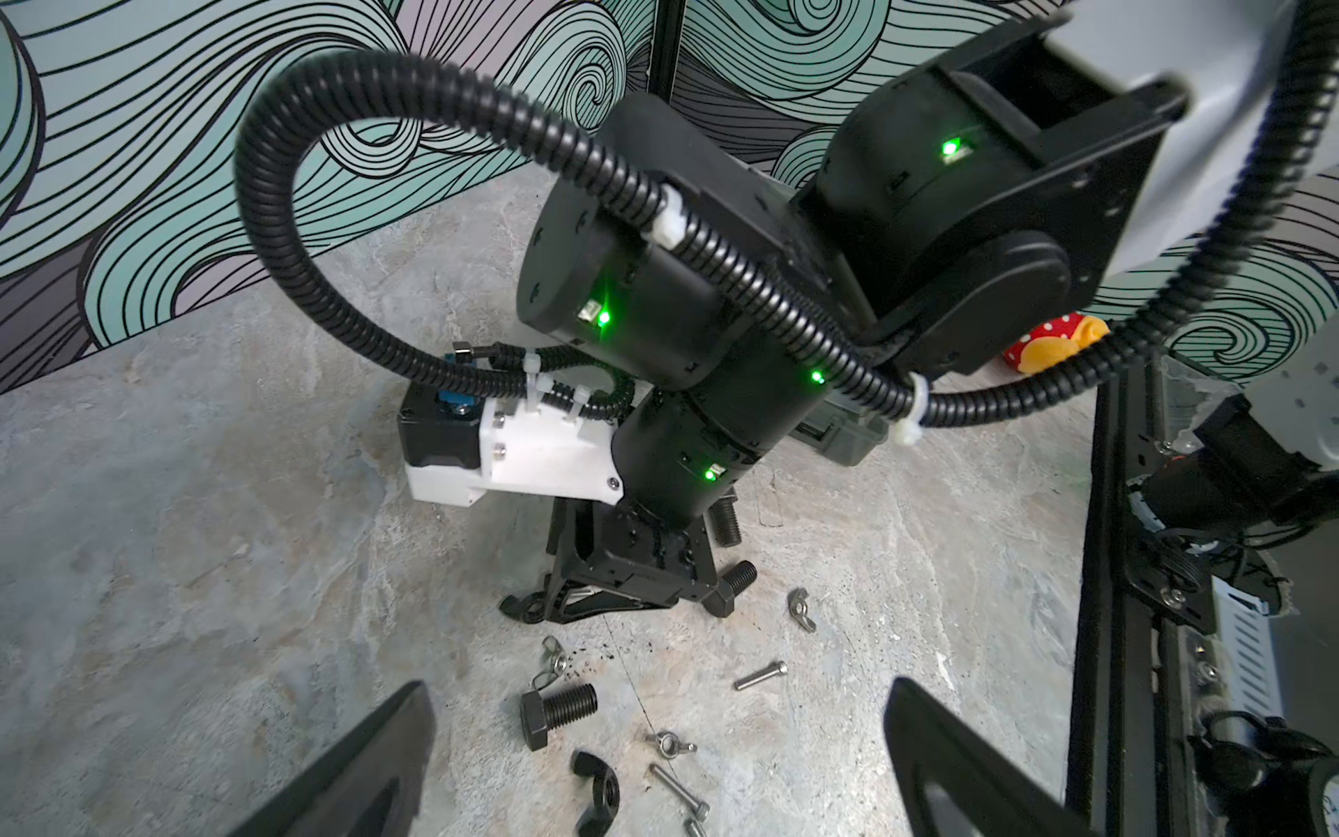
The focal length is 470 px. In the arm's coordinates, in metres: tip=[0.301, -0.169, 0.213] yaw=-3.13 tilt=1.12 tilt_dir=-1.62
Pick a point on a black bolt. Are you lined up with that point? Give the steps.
Black bolt: pixel (546, 713)
Going straight down, the gripper lands at: (612, 765)
Offset right in the image ≈ -0.038 m
Offset up in the image ≈ 0.021 m
Image right, in the arm's axes = (cos(yaw), sin(yaw)) = (cos(-3.13), sin(-3.13)) = (-1.000, -0.012)
Image up, in the arm's axes = (-sin(yaw), cos(yaw)) = (0.012, -1.000)
Move = offset right * image right + offset up * image up = -0.038 * (-1.000, -0.012) + 0.021 * (0.012, -1.000) = (0.038, -0.021) m
Goal = tip + move = (0.301, -0.169) + (0.038, -0.021) = (0.339, -0.190) m
Length of the move = sqrt(0.038^2 + (-0.021)^2) = 0.043 m
Lined up (within 0.02 m)? 0.043 >= 0.02, so no
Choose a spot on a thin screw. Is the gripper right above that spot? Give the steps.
Thin screw: pixel (774, 669)
Going straight down, the gripper lands at: (612, 765)
Offset right in the image ≈ 0.102 m
Offset up in the image ≈ 0.049 m
Image right, in the arm's axes = (cos(yaw), sin(yaw)) = (cos(-3.13), sin(-3.13)) = (-1.000, -0.012)
Image up, in the arm's axes = (-sin(yaw), cos(yaw)) = (0.012, -1.000)
Move = offset right * image right + offset up * image up = 0.102 * (-1.000, -0.012) + 0.049 * (0.012, -1.000) = (-0.101, -0.050) m
Goal = tip + move = (0.301, -0.169) + (-0.101, -0.050) = (0.200, -0.219) m
Length of the move = sqrt((-0.101)^2 + (-0.050)^2) = 0.113 m
Lined up (within 0.02 m)? 0.113 >= 0.02, so no
